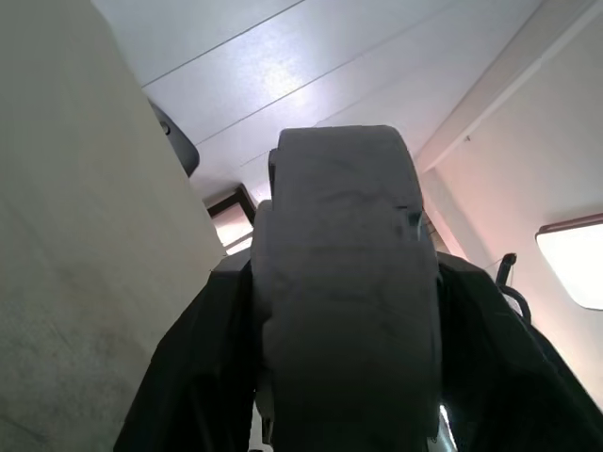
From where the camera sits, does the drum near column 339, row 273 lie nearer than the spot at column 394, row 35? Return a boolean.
True
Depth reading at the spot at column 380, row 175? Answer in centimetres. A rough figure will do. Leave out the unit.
9
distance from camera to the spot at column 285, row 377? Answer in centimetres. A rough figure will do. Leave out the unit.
7
